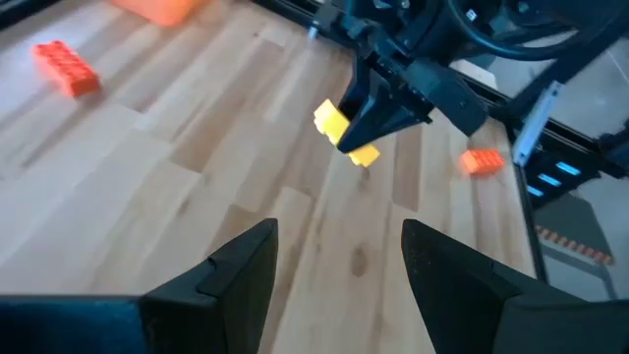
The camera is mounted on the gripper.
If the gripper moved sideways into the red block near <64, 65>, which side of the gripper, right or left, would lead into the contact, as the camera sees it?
left

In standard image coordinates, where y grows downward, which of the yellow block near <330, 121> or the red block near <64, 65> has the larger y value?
the yellow block

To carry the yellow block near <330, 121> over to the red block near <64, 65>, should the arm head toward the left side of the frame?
yes

